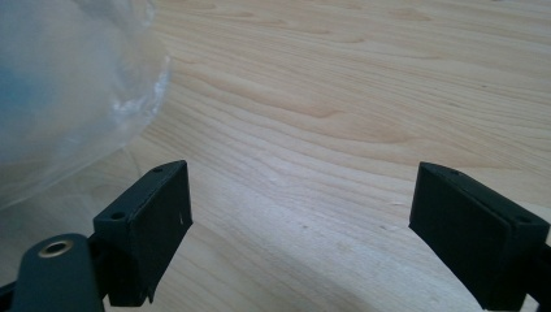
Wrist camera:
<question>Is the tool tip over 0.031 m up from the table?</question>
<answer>Yes.</answer>
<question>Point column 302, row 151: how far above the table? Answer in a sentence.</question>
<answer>It's 0.000 m up.</answer>
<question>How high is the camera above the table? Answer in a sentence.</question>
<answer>The camera is at 0.142 m.</answer>
